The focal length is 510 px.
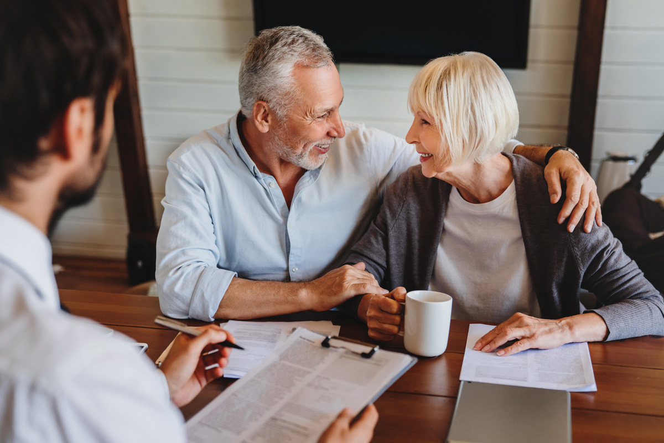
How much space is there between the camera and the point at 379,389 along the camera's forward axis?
750 millimetres

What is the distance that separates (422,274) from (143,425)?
1018mm

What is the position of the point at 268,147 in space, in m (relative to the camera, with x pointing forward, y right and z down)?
(1.52, -0.19, -0.22)

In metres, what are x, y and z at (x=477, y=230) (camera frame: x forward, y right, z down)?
(1.35, 0.38, 0.02)

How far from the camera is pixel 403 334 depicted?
107cm

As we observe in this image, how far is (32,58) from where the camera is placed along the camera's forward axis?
46 centimetres

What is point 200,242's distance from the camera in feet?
4.39

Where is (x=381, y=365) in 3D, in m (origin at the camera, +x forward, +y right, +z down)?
(0.81, 0.08, 0.23)

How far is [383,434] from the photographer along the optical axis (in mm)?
789

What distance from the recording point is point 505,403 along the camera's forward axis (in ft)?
2.77

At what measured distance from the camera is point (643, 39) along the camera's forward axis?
2443mm

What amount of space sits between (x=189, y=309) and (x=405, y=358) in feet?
1.98

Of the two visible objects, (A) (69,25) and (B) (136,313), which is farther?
(B) (136,313)

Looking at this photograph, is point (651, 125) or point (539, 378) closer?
point (539, 378)

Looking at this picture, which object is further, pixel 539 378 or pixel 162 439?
pixel 539 378

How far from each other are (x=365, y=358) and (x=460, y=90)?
2.33 feet

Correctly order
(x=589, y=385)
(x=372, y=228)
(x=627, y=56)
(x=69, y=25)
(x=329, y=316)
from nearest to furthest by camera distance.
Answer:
(x=69, y=25) → (x=589, y=385) → (x=329, y=316) → (x=372, y=228) → (x=627, y=56)

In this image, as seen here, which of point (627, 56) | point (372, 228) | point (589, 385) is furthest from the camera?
point (627, 56)

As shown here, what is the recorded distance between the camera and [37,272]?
50 centimetres

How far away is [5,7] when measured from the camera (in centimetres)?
45

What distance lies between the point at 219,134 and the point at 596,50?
191cm

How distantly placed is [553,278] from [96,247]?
9.82 feet

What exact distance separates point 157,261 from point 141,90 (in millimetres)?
1958
